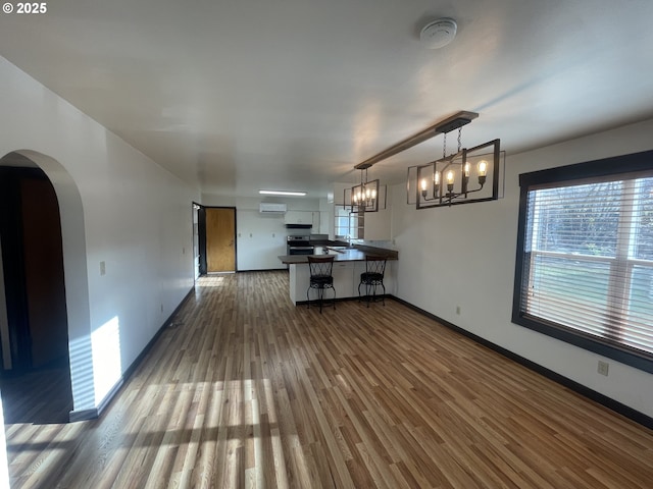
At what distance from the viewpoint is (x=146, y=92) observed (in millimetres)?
1739

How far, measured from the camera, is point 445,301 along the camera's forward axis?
13.9 feet

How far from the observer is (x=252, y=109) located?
2010mm

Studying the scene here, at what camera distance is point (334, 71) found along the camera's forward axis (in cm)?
150

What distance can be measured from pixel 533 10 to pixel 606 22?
341mm

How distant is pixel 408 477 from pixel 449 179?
6.56ft

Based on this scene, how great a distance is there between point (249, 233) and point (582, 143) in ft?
25.0

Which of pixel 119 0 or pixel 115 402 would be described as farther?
pixel 115 402

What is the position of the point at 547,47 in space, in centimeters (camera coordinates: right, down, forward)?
(104, -93, 126)

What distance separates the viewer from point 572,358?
262 centimetres

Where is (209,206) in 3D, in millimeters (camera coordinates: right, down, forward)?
(-3488, -1142, 8047)

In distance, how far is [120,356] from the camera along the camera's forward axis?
2557 millimetres

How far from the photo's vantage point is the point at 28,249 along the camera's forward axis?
2.71 metres

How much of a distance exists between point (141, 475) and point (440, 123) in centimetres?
323

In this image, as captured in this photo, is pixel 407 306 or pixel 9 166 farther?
pixel 407 306

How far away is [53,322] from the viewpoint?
289 centimetres

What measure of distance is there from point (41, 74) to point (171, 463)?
2475mm

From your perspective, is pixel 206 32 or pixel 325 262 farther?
pixel 325 262

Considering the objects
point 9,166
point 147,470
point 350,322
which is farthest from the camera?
point 350,322

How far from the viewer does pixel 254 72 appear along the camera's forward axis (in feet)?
5.00

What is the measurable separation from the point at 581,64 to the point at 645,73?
0.44m

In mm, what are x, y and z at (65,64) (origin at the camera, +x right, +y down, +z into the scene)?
(-1390, -960, 1438)

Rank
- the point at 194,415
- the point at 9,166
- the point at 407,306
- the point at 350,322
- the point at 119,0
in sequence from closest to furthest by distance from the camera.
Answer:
the point at 119,0, the point at 194,415, the point at 9,166, the point at 350,322, the point at 407,306
